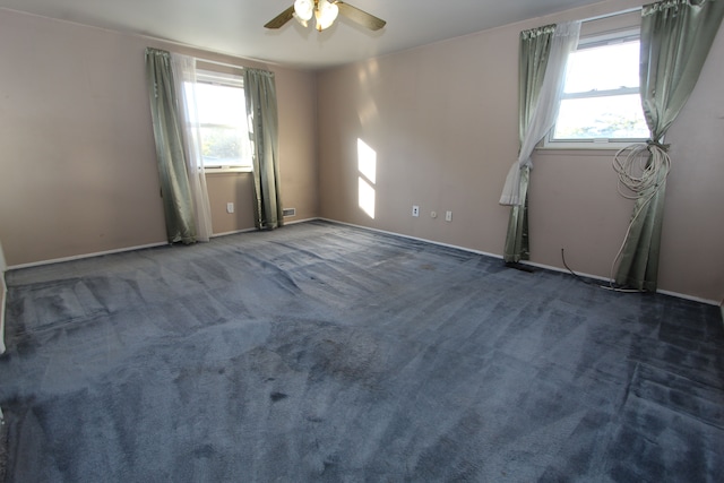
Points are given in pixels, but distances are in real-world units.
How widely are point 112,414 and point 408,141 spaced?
13.1 ft

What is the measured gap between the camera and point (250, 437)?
143 cm

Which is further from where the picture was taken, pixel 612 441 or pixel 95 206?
pixel 95 206

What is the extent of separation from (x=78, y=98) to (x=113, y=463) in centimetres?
378

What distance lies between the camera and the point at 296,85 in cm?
525

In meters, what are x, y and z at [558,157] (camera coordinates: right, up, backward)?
(1.94, 0.83, -3.28)

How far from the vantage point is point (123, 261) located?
364 centimetres

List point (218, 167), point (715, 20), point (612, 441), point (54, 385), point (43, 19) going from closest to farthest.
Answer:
point (612, 441), point (54, 385), point (715, 20), point (43, 19), point (218, 167)

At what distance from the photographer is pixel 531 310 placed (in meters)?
2.60

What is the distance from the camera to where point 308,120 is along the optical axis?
550cm

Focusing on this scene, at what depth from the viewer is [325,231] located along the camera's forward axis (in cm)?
512

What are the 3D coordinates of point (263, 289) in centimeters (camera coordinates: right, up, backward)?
(-88, -42, -296)

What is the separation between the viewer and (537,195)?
11.3 ft

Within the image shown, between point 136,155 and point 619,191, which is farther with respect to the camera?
point 136,155

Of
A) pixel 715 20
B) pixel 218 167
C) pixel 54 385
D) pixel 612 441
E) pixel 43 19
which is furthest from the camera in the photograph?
pixel 218 167

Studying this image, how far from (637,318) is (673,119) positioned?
161cm

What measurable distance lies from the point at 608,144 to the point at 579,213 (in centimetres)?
66

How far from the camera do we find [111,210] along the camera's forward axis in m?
3.86

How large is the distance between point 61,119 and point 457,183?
4340 mm

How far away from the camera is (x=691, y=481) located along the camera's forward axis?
4.15 ft

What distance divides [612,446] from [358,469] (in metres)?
1.09

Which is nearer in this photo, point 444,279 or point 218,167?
point 444,279

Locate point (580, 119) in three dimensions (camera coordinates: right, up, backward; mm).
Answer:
(2069, 1155, -3141)
